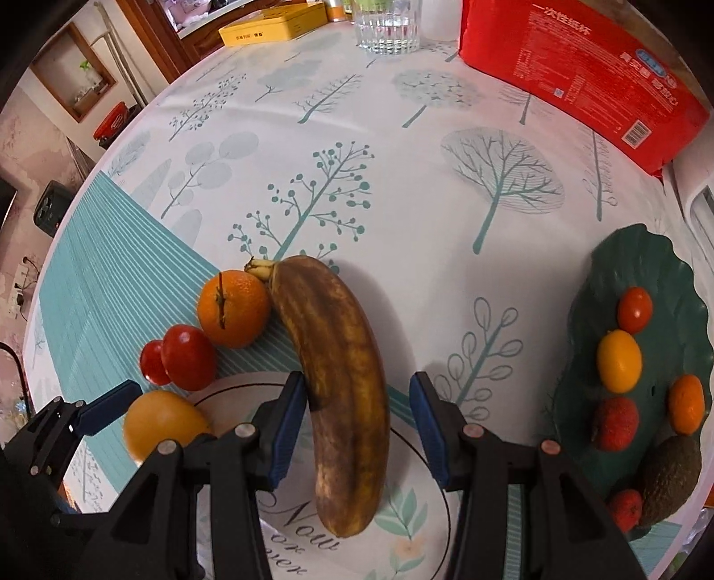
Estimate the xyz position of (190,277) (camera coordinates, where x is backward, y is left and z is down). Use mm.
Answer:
(-160, 114, -20)

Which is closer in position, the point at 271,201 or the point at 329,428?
the point at 329,428

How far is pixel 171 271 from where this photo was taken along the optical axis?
163mm

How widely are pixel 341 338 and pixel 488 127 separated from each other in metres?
0.205

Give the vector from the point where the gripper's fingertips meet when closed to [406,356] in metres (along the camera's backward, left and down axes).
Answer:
(-0.006, -0.023, -0.011)

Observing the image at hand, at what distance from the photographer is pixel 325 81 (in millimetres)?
201

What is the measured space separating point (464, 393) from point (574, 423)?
0.209 ft

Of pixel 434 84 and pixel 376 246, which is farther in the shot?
pixel 434 84

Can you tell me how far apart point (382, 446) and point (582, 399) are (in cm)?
10.2

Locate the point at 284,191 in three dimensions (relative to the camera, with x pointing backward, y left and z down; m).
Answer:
(-0.168, 0.049, -0.078)

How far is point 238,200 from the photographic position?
17.0cm

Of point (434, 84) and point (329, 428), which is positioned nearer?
point (329, 428)

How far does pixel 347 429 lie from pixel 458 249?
11.2 cm

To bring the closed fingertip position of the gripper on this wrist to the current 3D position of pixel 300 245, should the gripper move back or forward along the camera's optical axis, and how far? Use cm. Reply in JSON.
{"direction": "forward", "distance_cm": 2.7}

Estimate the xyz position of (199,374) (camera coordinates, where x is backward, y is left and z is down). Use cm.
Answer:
(-12.3, 8.3, 3.6)

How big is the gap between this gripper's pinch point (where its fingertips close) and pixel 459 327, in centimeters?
5.9

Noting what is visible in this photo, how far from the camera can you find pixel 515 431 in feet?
0.391

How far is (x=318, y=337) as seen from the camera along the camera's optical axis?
109mm

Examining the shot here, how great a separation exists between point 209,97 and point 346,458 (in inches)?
15.32

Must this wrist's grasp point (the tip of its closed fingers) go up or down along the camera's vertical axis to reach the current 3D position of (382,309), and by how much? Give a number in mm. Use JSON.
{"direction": "up", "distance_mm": 35}

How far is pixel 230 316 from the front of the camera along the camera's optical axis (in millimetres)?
116

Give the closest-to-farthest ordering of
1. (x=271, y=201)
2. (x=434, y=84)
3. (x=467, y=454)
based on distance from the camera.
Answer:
(x=467, y=454)
(x=271, y=201)
(x=434, y=84)

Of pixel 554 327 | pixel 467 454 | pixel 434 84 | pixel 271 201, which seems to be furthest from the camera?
pixel 434 84

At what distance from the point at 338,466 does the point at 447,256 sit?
0.393 feet

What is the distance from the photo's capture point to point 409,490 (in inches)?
4.65

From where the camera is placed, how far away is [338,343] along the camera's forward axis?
107 millimetres

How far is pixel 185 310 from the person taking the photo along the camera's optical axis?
0.507 feet
